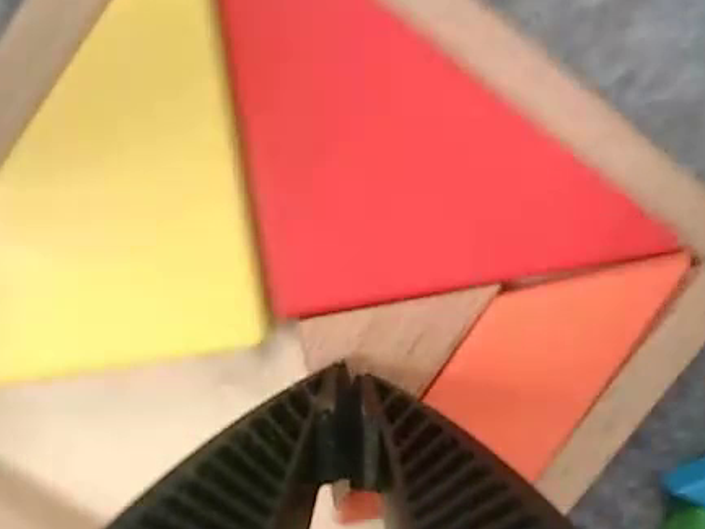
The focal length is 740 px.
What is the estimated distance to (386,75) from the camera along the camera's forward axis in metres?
0.112

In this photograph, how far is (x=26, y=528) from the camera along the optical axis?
0.423 feet

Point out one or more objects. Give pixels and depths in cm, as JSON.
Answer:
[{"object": "yellow triangle", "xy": [114, 207], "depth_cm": 11.6}, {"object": "red triangle", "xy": [391, 158], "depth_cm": 11.5}]

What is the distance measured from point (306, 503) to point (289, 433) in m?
0.010

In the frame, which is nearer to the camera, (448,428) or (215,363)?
(448,428)

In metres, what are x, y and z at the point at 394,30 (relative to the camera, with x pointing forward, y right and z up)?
(0.111, 0.006, 0.035)

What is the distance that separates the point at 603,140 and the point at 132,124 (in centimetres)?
7.3

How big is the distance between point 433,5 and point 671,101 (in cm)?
4.5

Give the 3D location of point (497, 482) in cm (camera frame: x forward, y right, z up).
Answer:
(9.6, 1.9, -2.8)

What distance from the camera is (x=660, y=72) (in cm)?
12.3

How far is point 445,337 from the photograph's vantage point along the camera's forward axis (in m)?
0.120

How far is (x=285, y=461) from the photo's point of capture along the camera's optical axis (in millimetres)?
103

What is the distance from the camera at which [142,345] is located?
0.391ft

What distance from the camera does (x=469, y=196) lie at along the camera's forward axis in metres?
0.116

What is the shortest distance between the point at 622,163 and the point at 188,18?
70 millimetres

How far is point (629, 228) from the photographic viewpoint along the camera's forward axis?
11.8 centimetres
